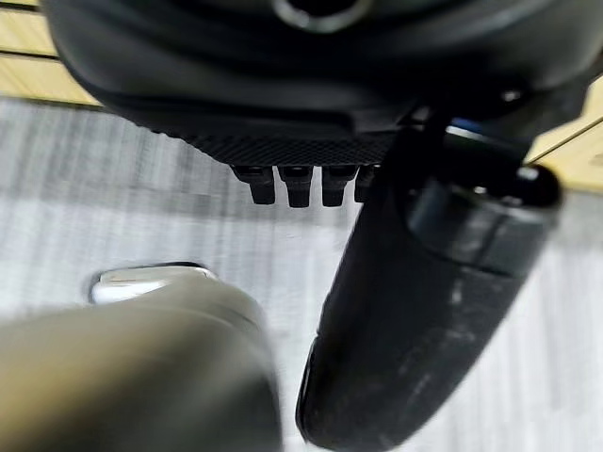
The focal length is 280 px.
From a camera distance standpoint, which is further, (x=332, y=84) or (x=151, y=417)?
(x=151, y=417)

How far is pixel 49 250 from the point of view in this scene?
21.26 inches

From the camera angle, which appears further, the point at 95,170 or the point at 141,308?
the point at 95,170

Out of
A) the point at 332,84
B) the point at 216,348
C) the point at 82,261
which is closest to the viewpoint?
the point at 332,84

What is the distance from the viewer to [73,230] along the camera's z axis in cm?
55.5

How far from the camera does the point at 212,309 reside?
0.158 meters

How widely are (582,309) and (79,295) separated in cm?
122.7

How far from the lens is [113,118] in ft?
2.025

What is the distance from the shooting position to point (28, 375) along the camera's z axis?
0.298 ft

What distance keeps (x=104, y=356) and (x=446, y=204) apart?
0.297ft

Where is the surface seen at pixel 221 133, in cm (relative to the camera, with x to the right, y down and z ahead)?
(-2.2, -2.4, 6.6)

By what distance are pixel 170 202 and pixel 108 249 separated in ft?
0.472

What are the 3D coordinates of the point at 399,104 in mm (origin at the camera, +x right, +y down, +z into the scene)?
(14, -23, 50)

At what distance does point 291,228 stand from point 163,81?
0.603 meters

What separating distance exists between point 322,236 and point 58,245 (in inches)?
20.58

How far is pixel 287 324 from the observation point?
60.1 centimetres

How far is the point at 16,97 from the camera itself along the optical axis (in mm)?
582

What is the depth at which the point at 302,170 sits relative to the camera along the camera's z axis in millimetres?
135

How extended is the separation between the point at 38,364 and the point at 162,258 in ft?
1.731

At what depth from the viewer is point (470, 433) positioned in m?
0.663

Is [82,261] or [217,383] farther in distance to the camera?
[82,261]

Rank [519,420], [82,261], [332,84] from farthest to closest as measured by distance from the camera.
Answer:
[519,420] > [82,261] > [332,84]

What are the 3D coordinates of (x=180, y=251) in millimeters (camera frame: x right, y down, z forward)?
(-281, 27, 587)
